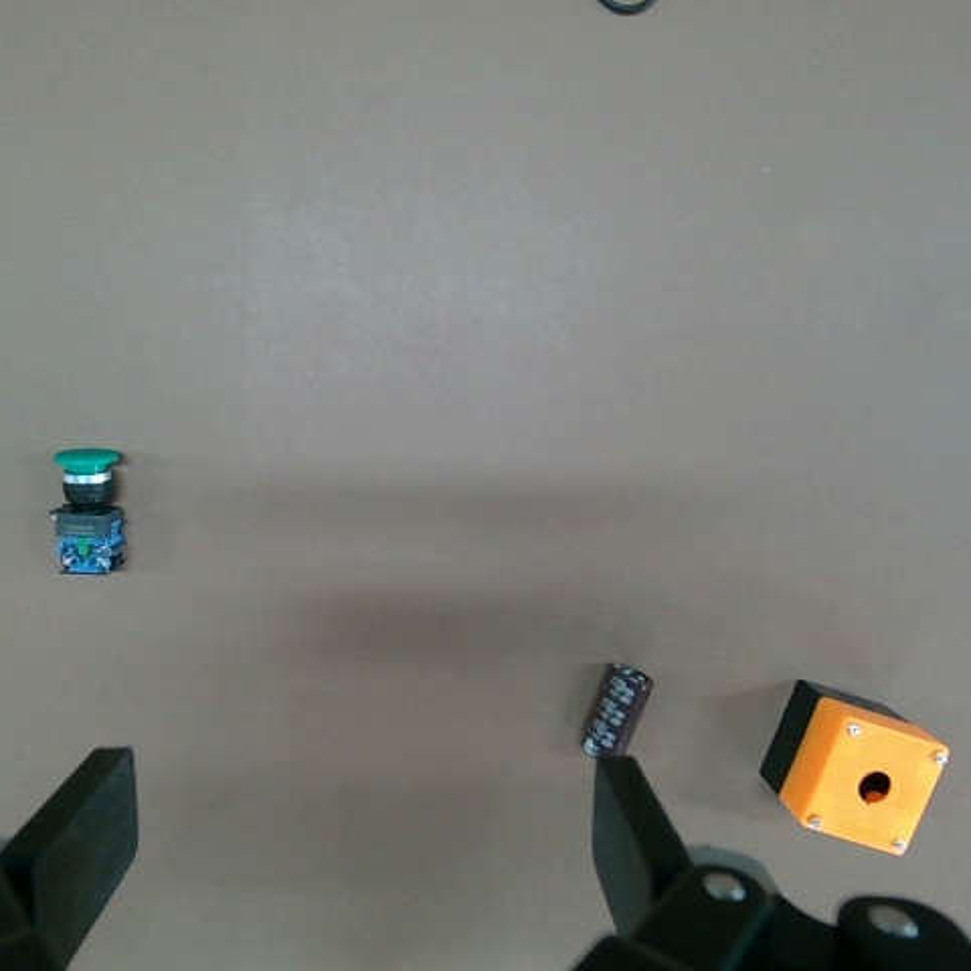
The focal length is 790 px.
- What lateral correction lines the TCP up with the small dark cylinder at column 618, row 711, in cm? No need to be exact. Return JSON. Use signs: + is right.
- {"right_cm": 14}
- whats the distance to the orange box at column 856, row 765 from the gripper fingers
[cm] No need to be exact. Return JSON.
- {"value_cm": 44}
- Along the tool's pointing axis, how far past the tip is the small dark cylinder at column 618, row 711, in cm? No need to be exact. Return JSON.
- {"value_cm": 34}
